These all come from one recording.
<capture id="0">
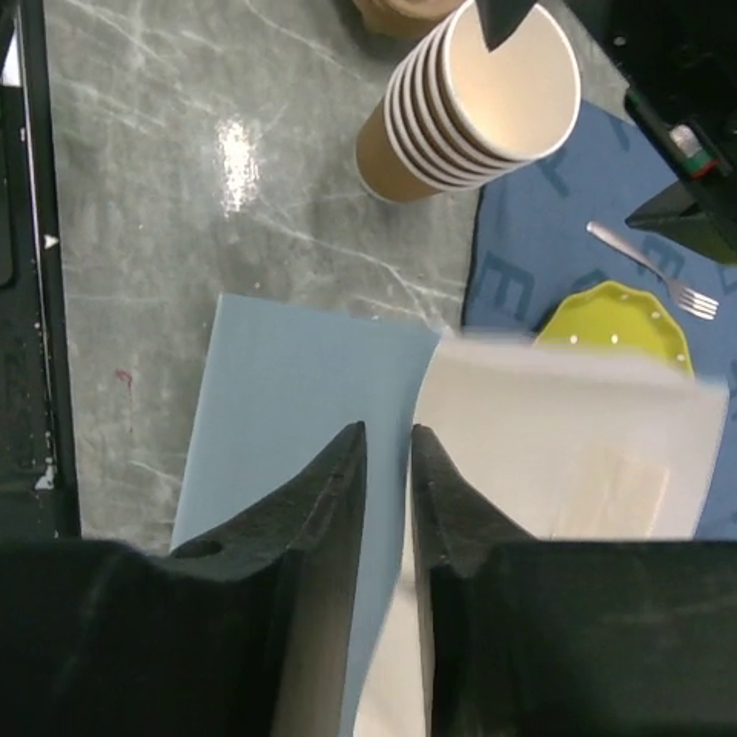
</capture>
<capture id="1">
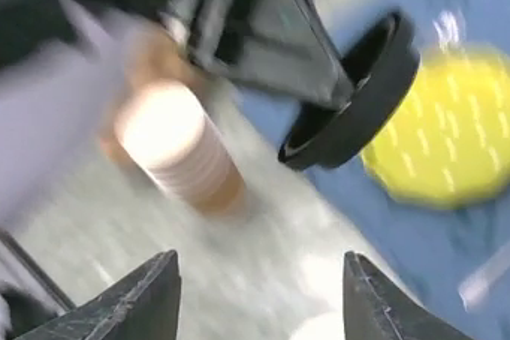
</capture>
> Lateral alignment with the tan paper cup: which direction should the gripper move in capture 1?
left
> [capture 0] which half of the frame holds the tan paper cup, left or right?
right
